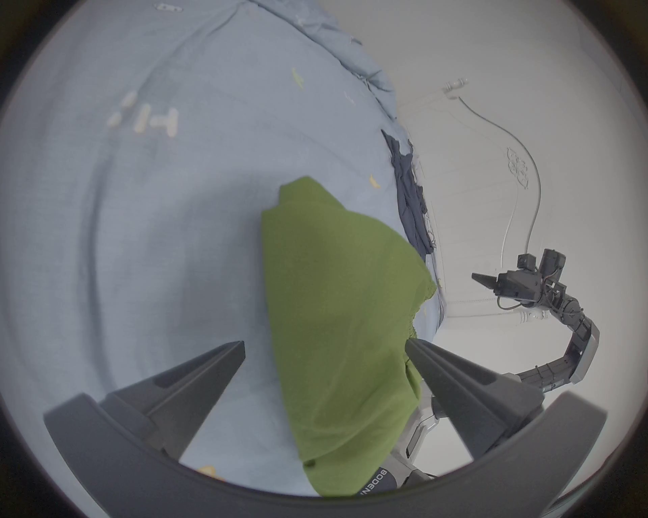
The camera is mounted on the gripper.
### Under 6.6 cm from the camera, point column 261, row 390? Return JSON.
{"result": false}

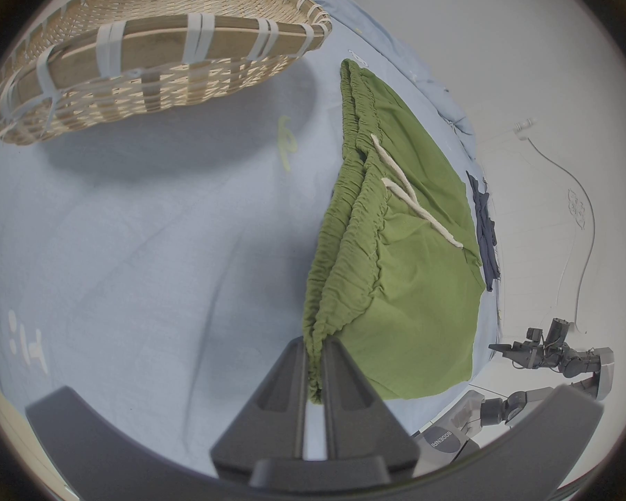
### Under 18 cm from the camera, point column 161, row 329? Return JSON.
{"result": true}

